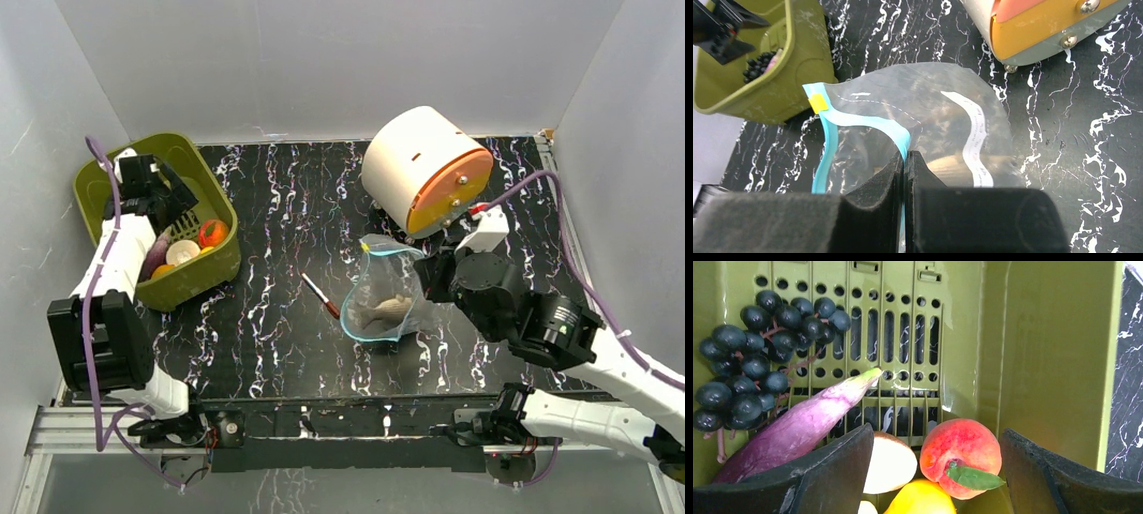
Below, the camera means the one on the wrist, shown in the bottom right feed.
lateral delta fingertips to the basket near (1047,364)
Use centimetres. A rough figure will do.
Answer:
8 right
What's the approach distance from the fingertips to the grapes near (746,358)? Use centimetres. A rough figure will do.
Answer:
6
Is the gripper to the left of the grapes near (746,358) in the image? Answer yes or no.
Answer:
No
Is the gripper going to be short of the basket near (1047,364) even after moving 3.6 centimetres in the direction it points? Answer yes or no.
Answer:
Yes
